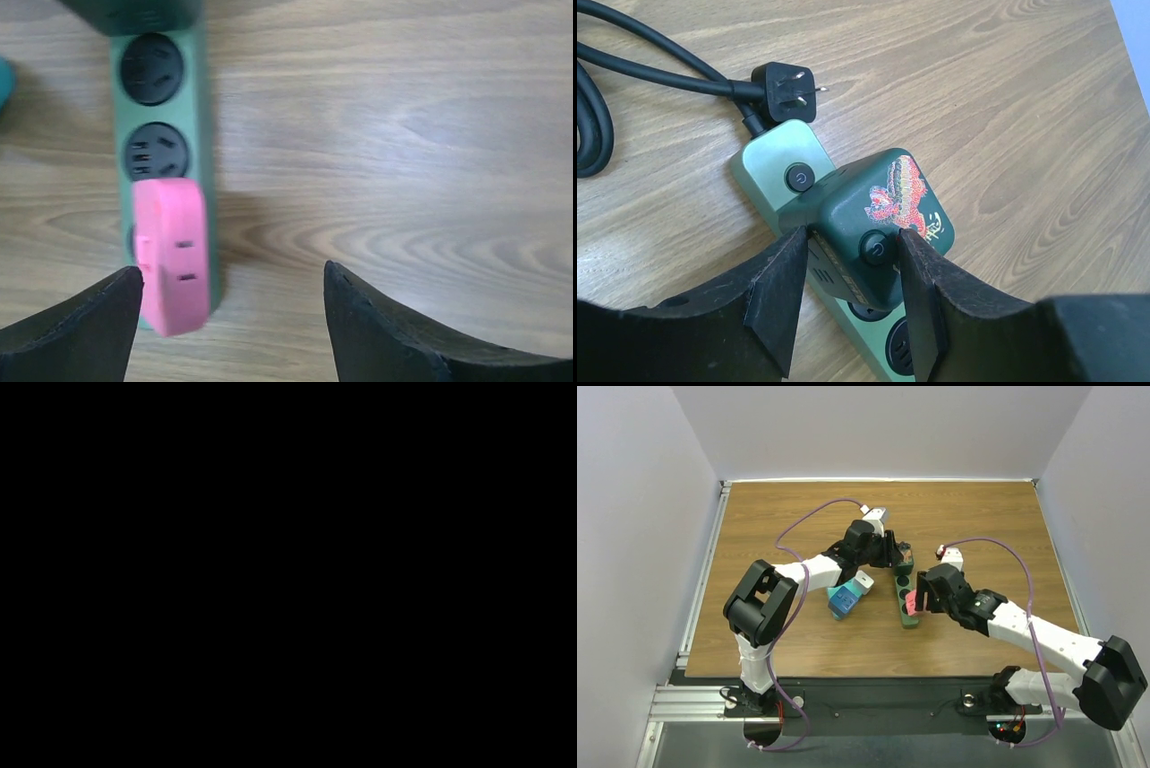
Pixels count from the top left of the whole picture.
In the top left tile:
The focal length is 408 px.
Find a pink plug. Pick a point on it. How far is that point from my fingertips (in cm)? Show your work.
Where the fingertips would meet: pixel (231, 273), depth ≈ 14.9 cm
Pink plug: pixel (174, 254), depth ≈ 15.5 cm
Ahead = object depth - fingertip depth = 15.5 - 14.9 = 0.6 cm
Right of the fingertips ≈ -2.2 cm
Down from the fingertips ≈ -0.6 cm
Distance = sqrt(ahead^2 + right^2 + down^2) = sqrt(0.6^2 + (-2.2)^2 + (-0.6)^2) = 2.4 cm
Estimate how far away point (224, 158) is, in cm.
23.7
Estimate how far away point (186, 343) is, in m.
0.25
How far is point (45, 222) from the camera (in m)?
0.26
